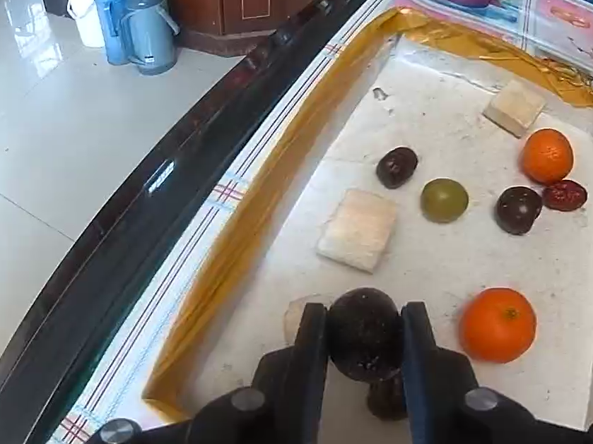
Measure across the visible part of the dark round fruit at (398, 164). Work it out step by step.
Physical span ≈ 2.7 cm
Edges: (381, 182), (413, 150)
Apparent span = √((413 - 381)² + (182 - 150)²) = 45 px
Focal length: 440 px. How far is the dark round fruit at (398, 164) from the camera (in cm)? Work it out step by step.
Distance = focal length × physical span / apparent span = 440 × 2.7 / 45 = 26.4 cm
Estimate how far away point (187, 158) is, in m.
0.243
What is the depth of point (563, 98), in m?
0.295
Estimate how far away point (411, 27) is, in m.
0.293
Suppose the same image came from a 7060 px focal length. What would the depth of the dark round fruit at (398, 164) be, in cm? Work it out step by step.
Distance = focal length × physical span / apparent span = 7060 × 2.7 / 45 = 423.6 cm
